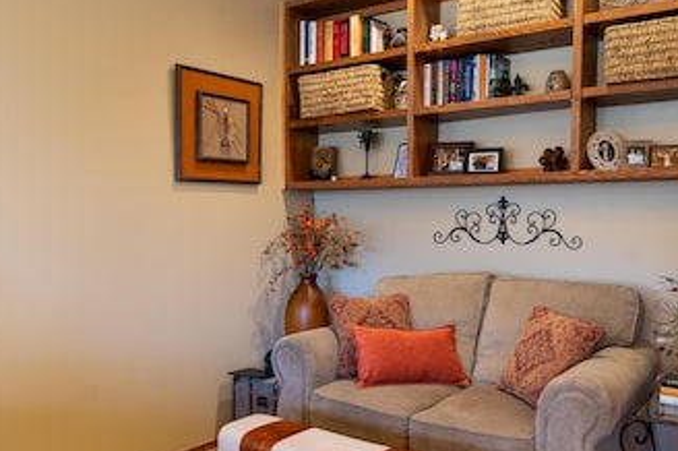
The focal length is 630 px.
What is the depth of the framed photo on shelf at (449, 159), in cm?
327.3
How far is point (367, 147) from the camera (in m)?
3.680
